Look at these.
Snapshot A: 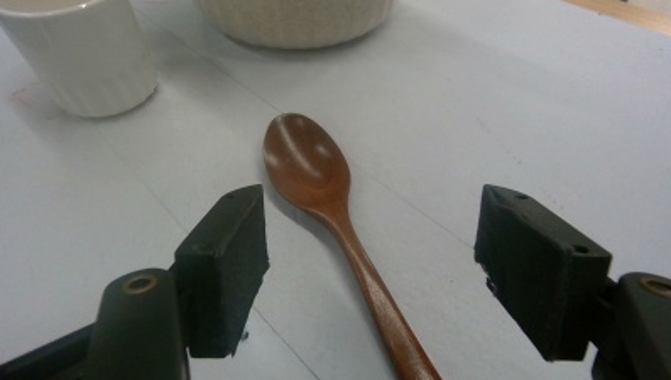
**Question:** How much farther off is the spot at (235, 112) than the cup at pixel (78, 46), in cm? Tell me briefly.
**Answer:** The spot at (235, 112) is farther by 4.6 cm.

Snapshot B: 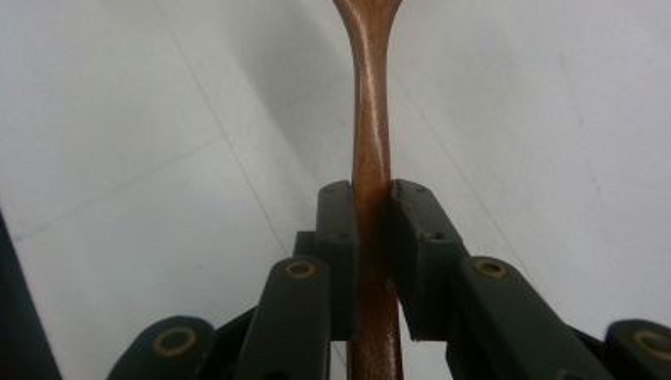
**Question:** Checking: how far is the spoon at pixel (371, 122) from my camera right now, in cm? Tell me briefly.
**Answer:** I'd estimate 10.0 cm.

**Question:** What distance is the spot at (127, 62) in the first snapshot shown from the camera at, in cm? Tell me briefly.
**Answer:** I'd estimate 21.6 cm.

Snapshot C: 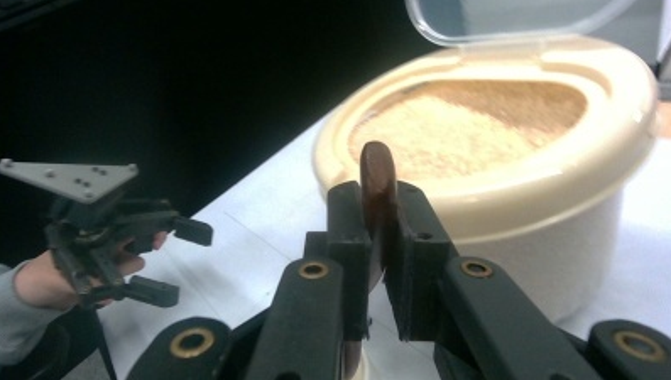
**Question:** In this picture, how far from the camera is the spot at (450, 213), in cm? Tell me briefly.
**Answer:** It's roughly 16.2 cm from the lens.

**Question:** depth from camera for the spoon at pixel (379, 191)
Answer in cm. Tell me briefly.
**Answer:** That's 9.0 cm.

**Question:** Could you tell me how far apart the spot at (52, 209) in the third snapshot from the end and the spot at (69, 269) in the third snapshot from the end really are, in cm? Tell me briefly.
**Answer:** I get 4.1 cm.

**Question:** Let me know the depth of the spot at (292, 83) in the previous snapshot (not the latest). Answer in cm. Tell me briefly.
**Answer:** Approximately 18.8 cm.

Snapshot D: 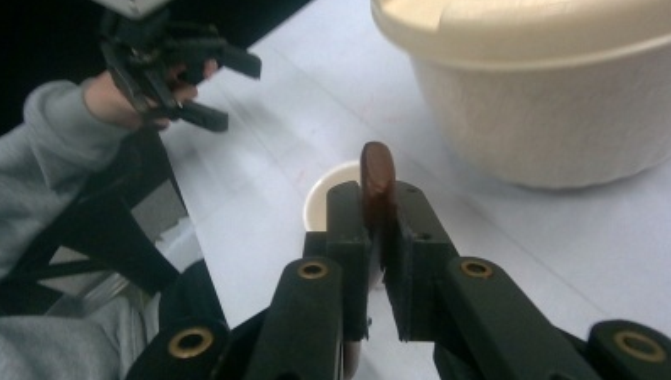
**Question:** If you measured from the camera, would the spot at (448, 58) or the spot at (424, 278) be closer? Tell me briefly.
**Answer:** It's the spot at (424, 278).

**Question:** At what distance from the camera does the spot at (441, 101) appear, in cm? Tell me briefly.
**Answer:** Somewhere near 21.8 cm.

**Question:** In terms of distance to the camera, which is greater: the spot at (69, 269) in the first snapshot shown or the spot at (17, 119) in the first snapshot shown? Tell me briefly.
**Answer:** Probably the spot at (17, 119) in the first snapshot shown.

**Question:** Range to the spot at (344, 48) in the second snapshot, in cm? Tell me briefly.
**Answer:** It's roughly 19.3 cm from the lens.

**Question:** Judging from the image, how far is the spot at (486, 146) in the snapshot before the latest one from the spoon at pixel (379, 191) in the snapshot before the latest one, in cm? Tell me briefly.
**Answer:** I get 15.4 cm.

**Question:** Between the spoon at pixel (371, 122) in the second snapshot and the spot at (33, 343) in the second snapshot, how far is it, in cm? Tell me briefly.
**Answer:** The distance is about 17.6 cm.

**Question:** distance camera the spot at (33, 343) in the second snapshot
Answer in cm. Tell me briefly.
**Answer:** I'd estimate 16.1 cm.

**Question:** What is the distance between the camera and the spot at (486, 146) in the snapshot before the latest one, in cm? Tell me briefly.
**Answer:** That's 21.9 cm.

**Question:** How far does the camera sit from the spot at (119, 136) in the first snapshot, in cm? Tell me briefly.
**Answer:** It's about 22.3 cm away.

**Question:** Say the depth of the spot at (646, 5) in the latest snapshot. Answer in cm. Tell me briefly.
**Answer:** Looks like 12.0 cm.

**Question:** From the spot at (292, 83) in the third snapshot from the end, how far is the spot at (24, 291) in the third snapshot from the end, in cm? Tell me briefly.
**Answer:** Close to 15.6 cm.

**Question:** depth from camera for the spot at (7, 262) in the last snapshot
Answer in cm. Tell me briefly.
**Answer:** Somewhere near 43.0 cm.

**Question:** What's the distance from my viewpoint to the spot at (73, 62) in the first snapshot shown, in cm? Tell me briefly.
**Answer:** About 19.7 cm.

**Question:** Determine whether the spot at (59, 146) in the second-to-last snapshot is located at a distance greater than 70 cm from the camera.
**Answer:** yep

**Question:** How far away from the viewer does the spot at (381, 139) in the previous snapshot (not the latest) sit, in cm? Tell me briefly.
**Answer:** I'd say 24.6 cm.

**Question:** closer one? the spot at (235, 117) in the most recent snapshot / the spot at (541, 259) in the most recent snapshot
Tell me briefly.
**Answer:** The closer one is the spot at (541, 259) in the most recent snapshot.

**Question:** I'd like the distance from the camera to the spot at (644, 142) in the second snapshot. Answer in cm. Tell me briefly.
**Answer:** Its depth is about 18.3 cm.

